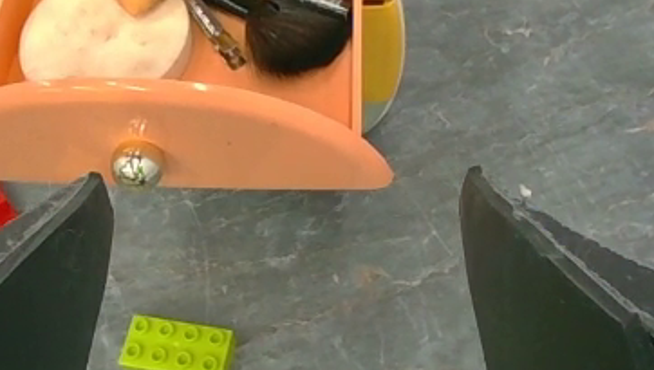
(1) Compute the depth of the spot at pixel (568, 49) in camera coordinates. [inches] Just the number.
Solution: 24.0
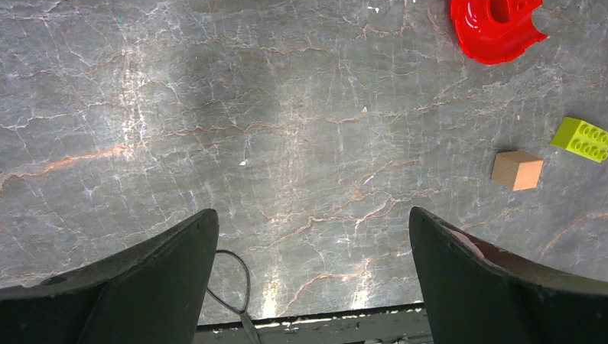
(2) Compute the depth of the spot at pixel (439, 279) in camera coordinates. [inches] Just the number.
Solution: 4.3
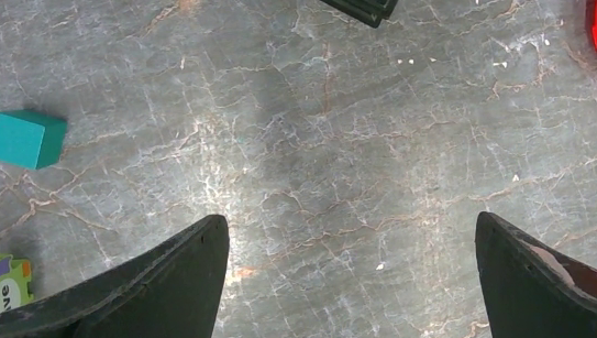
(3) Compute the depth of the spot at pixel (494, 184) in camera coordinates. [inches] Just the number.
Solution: 11.8
